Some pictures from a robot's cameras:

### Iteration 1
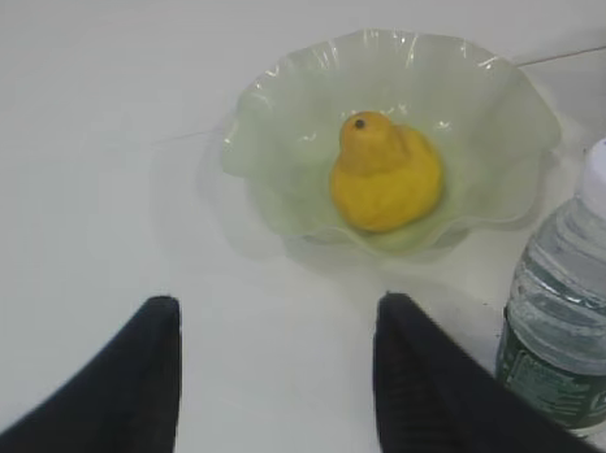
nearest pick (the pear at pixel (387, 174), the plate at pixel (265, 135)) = The pear.

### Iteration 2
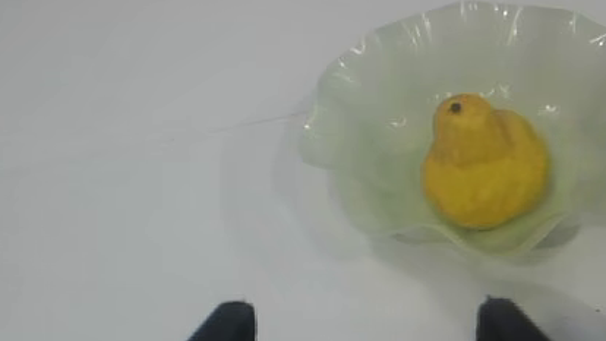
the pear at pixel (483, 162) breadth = 6.9 cm.
